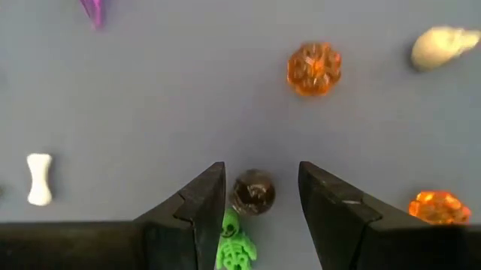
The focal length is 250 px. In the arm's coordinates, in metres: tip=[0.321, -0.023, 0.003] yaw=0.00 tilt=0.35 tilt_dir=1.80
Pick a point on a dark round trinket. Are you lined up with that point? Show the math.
Dark round trinket: pixel (252, 192)
Going straight down, the gripper lands at: (262, 176)
Error right in the image ≈ -0.004 m
Error up in the image ≈ -0.006 m
Image right, in the arm's axes = (cos(yaw), sin(yaw)) = (cos(0.00), sin(0.00)) = (1.000, 0.000)
Image up, in the arm's axes = (-sin(yaw), cos(yaw)) = (0.000, 1.000)
Move = error right × image right + error up × image up = -0.004 × (1.000, 0.000) + (-0.006) × (0.000, 1.000) = (-0.004, -0.006) m
Goal = tip + move = (0.321, -0.023) + (-0.004, -0.006) = (0.317, -0.029) m
Distance to move = √((-0.004)² + (-0.006)²) = 0.007 m
Lined up (within 0.02 m)? 0.007 < 0.02, so yes
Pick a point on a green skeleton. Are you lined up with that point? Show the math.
Green skeleton: pixel (236, 247)
Going straight down, the gripper lands at: (262, 176)
Error right in the image ≈ -0.012 m
Error up in the image ≈ -0.033 m
Image right, in the arm's axes = (cos(yaw), sin(yaw)) = (cos(0.00), sin(0.00)) = (1.000, 0.000)
Image up, in the arm's axes = (-sin(yaw), cos(yaw)) = (0.000, 1.000)
Move = error right × image right + error up × image up = -0.012 × (1.000, 0.000) + (-0.033) × (0.000, 1.000) = (-0.012, -0.033) m
Goal = tip + move = (0.321, -0.023) + (-0.012, -0.033) = (0.309, -0.056) m
Distance to move = √((-0.012)² + (-0.033)²) = 0.035 m
Lined up (within 0.02 m)? 0.035 ≥ 0.02, so no
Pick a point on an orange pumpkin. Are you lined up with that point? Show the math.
Orange pumpkin: pixel (314, 67)
Going straight down, the gripper lands at: (262, 176)
Error right in the image ≈ 0.022 m
Error up in the image ≈ 0.047 m
Image right, in the arm's axes = (cos(yaw), sin(yaw)) = (cos(0.00), sin(0.00)) = (1.000, 0.000)
Image up, in the arm's axes = (-sin(yaw), cos(yaw)) = (0.000, 1.000)
Move = error right × image right + error up × image up = 0.022 × (1.000, 0.000) + 0.047 × (0.000, 1.000) = (0.022, 0.047) m
Goal = tip + move = (0.321, -0.023) + (0.022, 0.047) = (0.343, 0.024) m
Distance to move = √(0.022² + 0.047²) = 0.052 m
Lined up (within 0.02 m)? 0.052 ≥ 0.02, so no
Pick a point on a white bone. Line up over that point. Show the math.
White bone: pixel (39, 178)
Going straight down, the gripper lands at: (262, 176)
Error right in the image ≈ -0.110 m
Error up in the image ≈ -0.004 m
Image right, in the arm's axes = (cos(yaw), sin(yaw)) = (cos(0.00), sin(0.00)) = (1.000, 0.000)
Image up, in the arm's axes = (-sin(yaw), cos(yaw)) = (0.000, 1.000)
Move = error right × image right + error up × image up = -0.110 × (1.000, 0.000) + (-0.004) × (0.000, 1.000) = (-0.110, -0.004) m
Goal = tip + move = (0.321, -0.023) + (-0.110, -0.004) = (0.211, -0.027) m
Distance to move = √((-0.110)² + (-0.004)²) = 0.110 m
Lined up before moving (within 0.02 m)? 0.110 ≥ 0.02, so no
